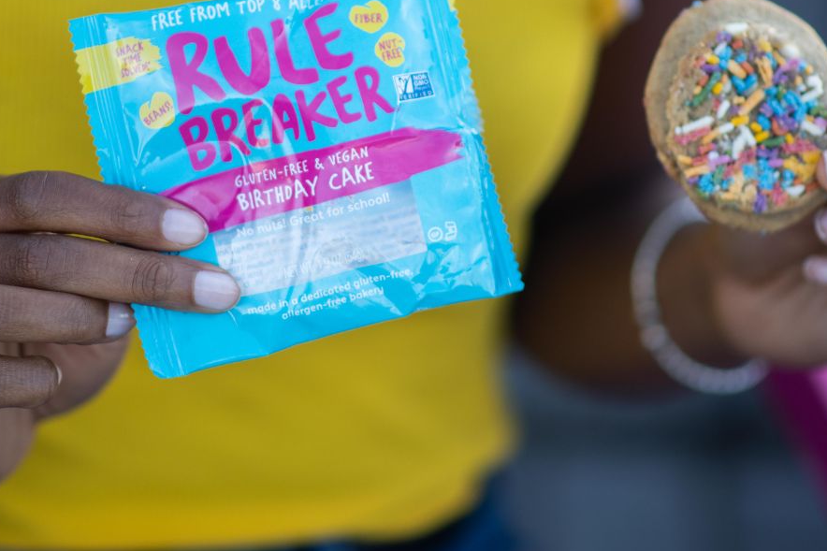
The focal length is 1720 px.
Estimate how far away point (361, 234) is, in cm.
47.6
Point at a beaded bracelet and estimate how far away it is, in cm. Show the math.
Position in the image: (656, 324)
Edges: (648, 228), (711, 394)
Size in pixels = √((711 - 648)² + (394 - 228)²) = 178 px
True size ≈ 6.6 cm
Depth = focal length · true size / size in pixels = 1720 · 6.6 / 178 = 63.8 cm
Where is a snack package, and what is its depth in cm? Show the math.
Position in the image: (303, 152)
Edges: (70, 24), (518, 273)
Size in pixels = √((518 - 70)² + (273 - 24)²) = 513 px
True size ≈ 14.2 cm
Depth = focal length · true size / size in pixels = 1720 · 14.2 / 513 = 47.6 cm
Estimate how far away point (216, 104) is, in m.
0.47
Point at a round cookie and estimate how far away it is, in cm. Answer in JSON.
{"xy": [743, 110], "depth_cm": 49.6}
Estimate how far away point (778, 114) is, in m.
0.50
